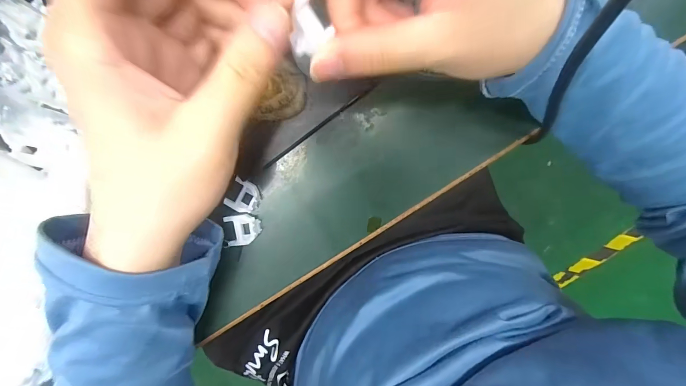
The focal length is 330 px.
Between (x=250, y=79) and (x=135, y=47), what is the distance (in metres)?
0.044

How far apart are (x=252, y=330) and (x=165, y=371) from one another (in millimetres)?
256

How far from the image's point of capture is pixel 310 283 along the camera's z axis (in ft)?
1.412

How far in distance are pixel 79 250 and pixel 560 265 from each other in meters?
1.265

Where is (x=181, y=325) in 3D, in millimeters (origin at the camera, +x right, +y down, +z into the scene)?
(-95, 78, 197)

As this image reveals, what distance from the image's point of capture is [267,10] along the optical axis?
5.06 inches

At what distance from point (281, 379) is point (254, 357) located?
0.151 ft

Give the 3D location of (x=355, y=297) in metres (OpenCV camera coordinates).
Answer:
(0.013, 0.114, 0.363)

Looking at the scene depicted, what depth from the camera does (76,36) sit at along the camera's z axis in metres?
0.111

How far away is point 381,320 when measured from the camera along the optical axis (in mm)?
327

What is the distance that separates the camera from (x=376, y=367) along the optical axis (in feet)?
0.994

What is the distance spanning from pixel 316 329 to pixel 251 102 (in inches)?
13.01

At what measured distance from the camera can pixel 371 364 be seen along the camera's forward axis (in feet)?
1.008

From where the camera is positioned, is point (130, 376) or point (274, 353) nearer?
point (130, 376)

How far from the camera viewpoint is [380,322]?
32.7 cm

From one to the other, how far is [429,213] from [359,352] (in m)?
0.183

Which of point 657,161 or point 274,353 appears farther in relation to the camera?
point 274,353

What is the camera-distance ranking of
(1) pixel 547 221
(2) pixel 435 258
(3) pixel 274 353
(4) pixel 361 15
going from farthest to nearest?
(1) pixel 547 221, (3) pixel 274 353, (2) pixel 435 258, (4) pixel 361 15

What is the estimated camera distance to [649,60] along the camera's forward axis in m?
0.178

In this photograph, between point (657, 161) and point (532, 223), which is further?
point (532, 223)

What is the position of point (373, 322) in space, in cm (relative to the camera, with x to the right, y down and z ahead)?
(3.0, 12.9, 33.1)

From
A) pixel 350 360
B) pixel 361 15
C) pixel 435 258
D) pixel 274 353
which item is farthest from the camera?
pixel 274 353

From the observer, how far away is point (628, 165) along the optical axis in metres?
0.233
